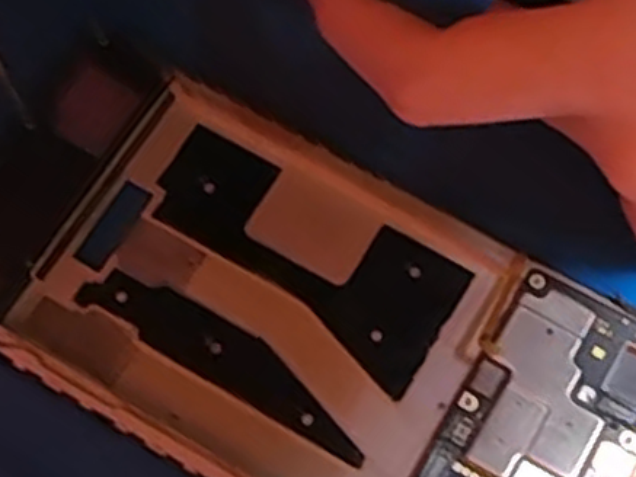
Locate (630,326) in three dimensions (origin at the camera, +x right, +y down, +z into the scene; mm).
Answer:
(61, 17, 181)

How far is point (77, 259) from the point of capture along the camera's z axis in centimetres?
19.3

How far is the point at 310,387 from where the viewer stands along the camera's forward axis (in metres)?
0.182

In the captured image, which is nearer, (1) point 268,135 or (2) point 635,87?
(2) point 635,87

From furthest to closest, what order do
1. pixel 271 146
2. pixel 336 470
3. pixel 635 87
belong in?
pixel 271 146 → pixel 336 470 → pixel 635 87

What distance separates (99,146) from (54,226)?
0.063 ft

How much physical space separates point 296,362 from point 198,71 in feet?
0.219

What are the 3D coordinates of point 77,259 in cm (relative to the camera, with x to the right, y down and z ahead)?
(-4.9, 0.5, 19.3)

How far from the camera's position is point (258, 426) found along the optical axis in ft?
0.588

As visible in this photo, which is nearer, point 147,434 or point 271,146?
point 147,434

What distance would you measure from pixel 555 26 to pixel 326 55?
71mm

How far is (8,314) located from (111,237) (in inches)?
1.00

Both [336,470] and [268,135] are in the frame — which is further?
[268,135]

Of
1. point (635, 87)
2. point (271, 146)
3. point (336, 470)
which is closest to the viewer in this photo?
point (635, 87)

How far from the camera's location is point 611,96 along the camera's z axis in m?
0.147

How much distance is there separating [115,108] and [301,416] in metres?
0.076

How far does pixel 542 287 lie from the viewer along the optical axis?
0.604 feet

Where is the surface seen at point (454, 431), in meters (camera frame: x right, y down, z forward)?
(0.026, 0.036, 0.174)

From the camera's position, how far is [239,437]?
0.586 feet

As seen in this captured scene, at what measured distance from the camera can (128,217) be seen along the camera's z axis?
7.76 inches

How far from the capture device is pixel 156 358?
184 mm

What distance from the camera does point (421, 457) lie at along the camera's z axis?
17.4 cm
